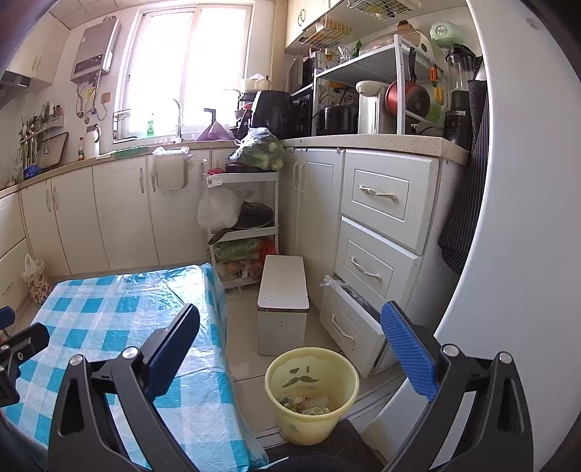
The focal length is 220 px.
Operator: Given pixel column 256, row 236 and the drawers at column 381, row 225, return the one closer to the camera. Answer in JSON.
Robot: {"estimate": "drawers at column 381, row 225"}
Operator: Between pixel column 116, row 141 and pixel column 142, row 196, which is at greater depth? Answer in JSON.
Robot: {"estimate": "pixel column 116, row 141"}
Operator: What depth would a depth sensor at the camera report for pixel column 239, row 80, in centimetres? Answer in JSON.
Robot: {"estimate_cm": 142.3}
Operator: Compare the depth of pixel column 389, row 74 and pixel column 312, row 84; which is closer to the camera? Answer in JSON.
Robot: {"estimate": "pixel column 389, row 74"}
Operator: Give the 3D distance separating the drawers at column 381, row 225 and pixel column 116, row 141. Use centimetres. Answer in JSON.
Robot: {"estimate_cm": 188.9}
